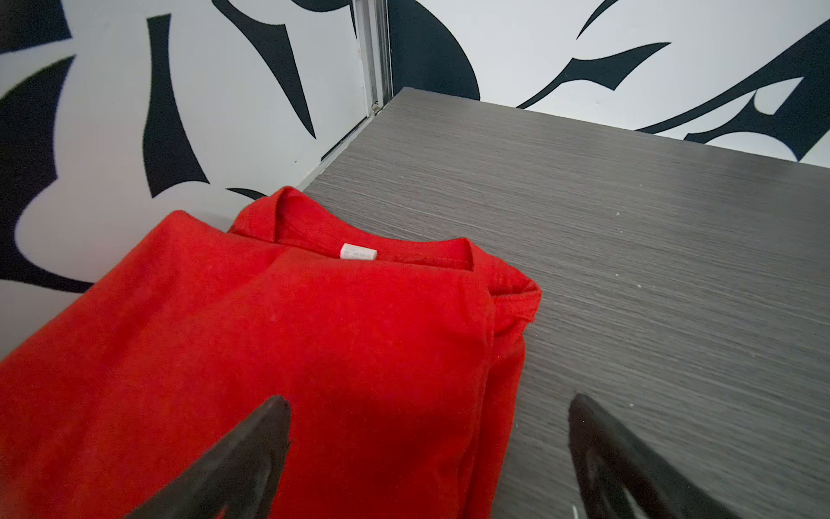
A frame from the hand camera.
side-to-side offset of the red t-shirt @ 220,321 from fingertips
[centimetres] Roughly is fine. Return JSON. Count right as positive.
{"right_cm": -10}
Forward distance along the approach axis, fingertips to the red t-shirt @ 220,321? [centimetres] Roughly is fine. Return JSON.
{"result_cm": 6}
